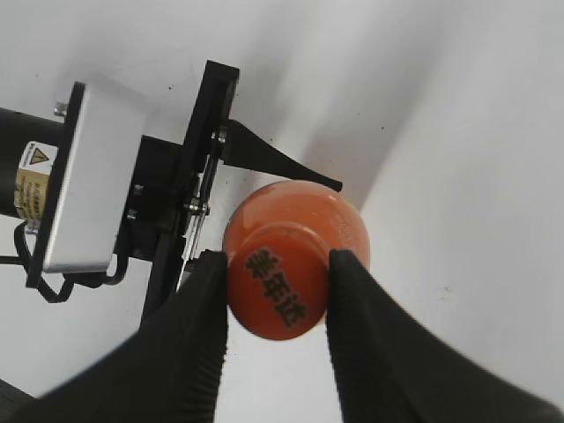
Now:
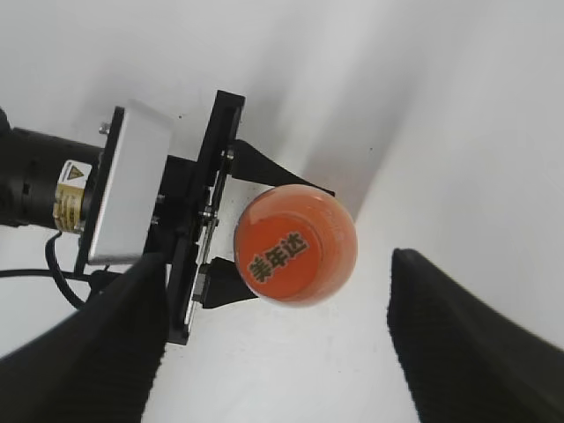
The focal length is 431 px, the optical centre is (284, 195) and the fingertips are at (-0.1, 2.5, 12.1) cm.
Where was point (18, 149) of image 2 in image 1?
out of view
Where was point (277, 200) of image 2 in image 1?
[275, 202]
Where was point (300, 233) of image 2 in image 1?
[302, 254]
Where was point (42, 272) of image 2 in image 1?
[13, 260]
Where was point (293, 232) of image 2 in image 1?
[294, 251]
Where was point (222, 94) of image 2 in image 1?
[212, 66]
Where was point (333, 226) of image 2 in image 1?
[344, 239]
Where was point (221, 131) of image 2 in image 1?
[211, 110]
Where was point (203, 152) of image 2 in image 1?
[189, 134]
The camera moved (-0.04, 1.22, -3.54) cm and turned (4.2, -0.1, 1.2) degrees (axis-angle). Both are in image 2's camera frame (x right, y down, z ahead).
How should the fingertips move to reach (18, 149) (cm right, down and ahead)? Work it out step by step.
Match in image 1: out of view, so can't triangulate
Depth ≈ 25.3 cm
Right of the camera ≈ -15.4 cm
Down from the camera ≈ -2.6 cm
From the fingertips = (right, down, depth) − fingertips = (-15.4, -2.6, 25.3) − (-0.1, 2.5, 12.1) = (-15.3, -5.1, 13.2) cm
Between the fingers? no
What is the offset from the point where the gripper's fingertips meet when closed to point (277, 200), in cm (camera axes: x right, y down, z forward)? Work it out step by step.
Match in image 1: (275, 202)
Lens distortion: small
Corrected for the turn = (275, 202) rotated by (-4.2, 0.1, -1.2) degrees = (276, 234)
Disparity in y = 234 − 200 = 34 px
Pixels from centre = 234 − 195 = 39 px
Depth = (focal length × move down − pixels from centre × move ahead) ÷ disparity = (431 × 1.22 − 39 × (-3.54)) ÷ 34 = (525.82 − (-138.06)) ÷ 34 = 663.88 ÷ 34 = 19.5 cm
Right of the camera = (x − centre x) × depth ÷ focal length = (277 − 284) × 19.5 ÷ 431 = -0.3 cm
Down from the camera = (y − centre y) × depth ÷ focal length = (200 − 195) × 19.5 ÷ 431 = 0.2 cm
From the fingertips = (right, down, depth) − fingertips = (-0.3, 0.2, 19.5) − (-0.1, 2.5, 12.1) = (-0.2, -2.3, 7.4) cm
Between the fingers? no
